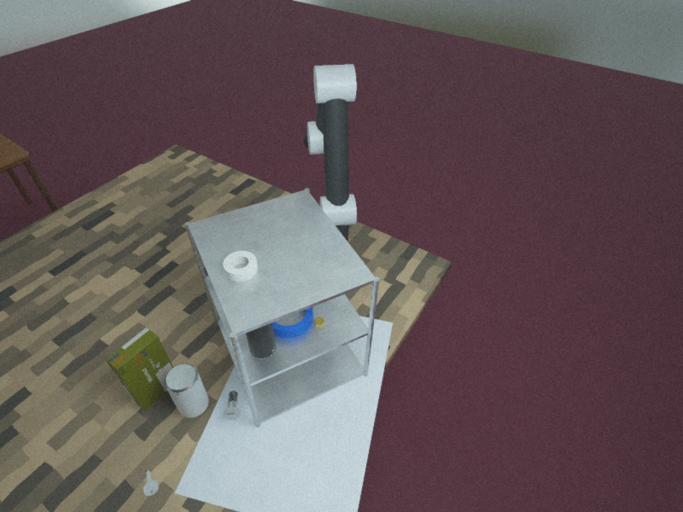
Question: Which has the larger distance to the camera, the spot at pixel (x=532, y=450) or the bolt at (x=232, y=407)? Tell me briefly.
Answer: The spot at pixel (x=532, y=450) is the farther one.

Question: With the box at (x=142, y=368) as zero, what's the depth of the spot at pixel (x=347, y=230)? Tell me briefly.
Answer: Around 30.0 centimetres deeper.

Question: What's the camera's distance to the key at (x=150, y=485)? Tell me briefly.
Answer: Close to 83.8 centimetres.

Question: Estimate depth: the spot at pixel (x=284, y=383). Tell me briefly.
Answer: 99.1 centimetres, roughly.

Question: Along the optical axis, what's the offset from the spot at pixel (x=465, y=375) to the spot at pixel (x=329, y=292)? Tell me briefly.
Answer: Approximately -97.2 centimetres.

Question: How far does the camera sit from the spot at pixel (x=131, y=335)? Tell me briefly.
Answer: 108.6 centimetres from the camera.

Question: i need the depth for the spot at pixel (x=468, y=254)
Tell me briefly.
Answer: About 222.4 centimetres from the camera.

